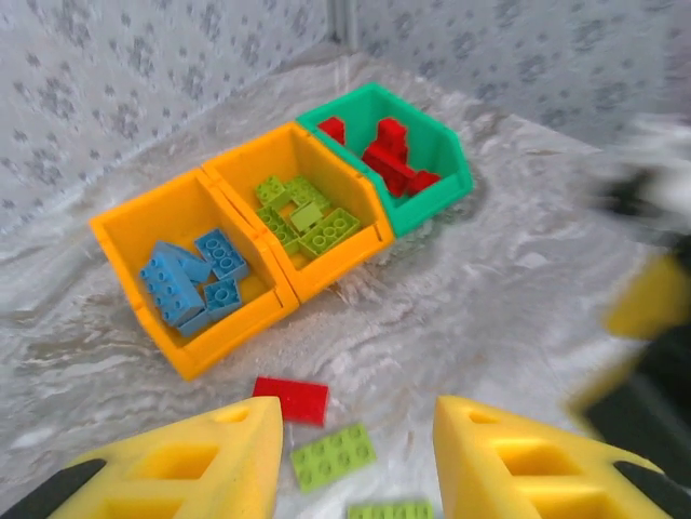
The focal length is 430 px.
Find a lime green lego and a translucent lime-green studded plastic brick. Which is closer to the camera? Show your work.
Lime green lego: pixel (272, 194), depth ≈ 49.1 cm
Translucent lime-green studded plastic brick: pixel (322, 462), depth ≈ 33.8 cm
Comparison: 33.8 < 49.1
Closer: translucent lime-green studded plastic brick
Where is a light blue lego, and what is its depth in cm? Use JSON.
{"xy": [227, 262], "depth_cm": 44.2}
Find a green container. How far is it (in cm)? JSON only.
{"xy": [435, 150], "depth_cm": 49.2}
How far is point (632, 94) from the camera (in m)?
0.558
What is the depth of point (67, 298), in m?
0.445
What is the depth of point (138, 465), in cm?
6.3
